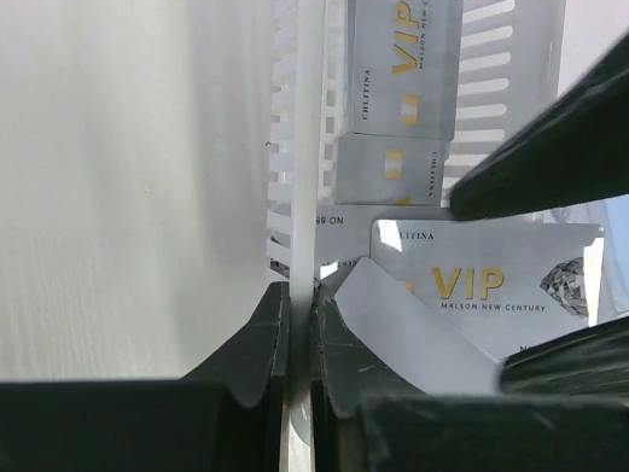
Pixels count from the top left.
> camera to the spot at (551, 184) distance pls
130 millimetres
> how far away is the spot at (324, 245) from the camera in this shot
172 millimetres
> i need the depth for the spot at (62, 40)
180 millimetres
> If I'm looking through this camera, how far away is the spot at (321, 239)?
172 millimetres
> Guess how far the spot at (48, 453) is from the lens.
30 millimetres
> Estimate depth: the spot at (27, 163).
171 millimetres
